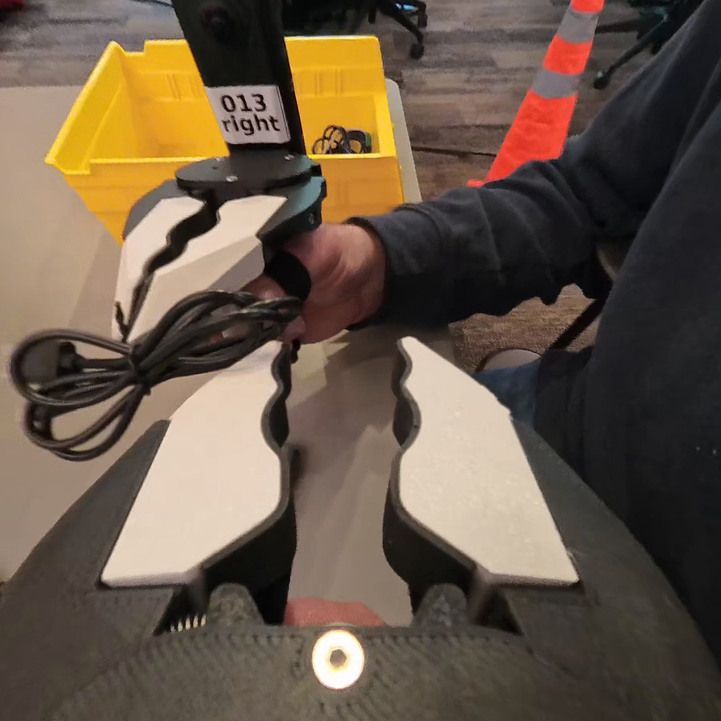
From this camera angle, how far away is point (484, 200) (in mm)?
335

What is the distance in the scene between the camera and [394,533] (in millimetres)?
71

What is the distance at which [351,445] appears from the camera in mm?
309

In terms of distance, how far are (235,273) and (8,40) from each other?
327.6 cm

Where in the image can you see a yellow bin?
(139, 153)

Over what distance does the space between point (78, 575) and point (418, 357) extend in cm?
8.8

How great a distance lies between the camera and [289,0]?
230.3cm

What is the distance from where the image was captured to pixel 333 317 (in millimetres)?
273

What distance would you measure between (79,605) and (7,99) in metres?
0.789

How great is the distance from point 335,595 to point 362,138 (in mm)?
477

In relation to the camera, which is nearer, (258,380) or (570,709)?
(570,709)

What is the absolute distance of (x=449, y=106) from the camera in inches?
77.16

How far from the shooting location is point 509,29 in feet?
7.948

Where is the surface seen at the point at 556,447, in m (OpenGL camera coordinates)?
(0.149, -0.068, -0.320)

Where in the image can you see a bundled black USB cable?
(102, 380)

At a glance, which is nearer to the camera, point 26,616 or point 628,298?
point 26,616

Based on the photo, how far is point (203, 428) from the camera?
8.8 cm

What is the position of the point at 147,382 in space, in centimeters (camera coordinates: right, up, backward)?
(-6.5, -0.7, -12.0)

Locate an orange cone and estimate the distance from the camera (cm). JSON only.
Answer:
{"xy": [555, 64], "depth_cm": 110.9}
